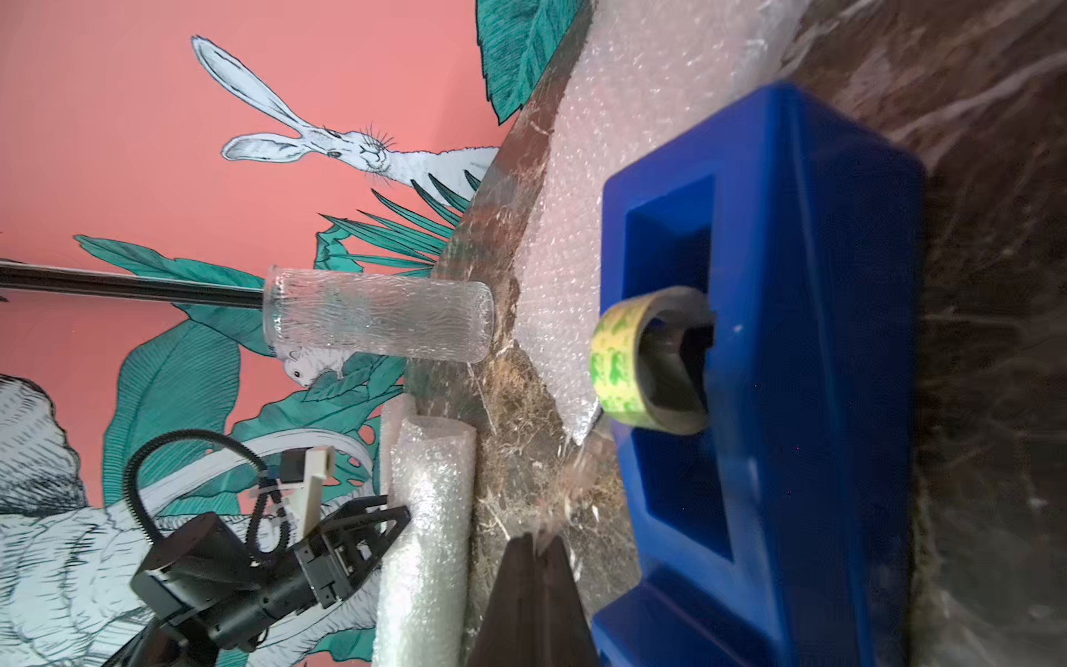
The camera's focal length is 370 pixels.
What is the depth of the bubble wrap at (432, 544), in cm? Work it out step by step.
True size ≈ 7.3 cm
Endpoints: (396, 541), (467, 547)
Apparent size = √((467 - 396)² + (547 - 541)²) = 71 px
Depth = focal length × true size / apparent size = 370 × 7.3 / 71 = 38.0 cm
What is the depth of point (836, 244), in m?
0.084
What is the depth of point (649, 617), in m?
0.113
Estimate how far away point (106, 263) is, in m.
0.694
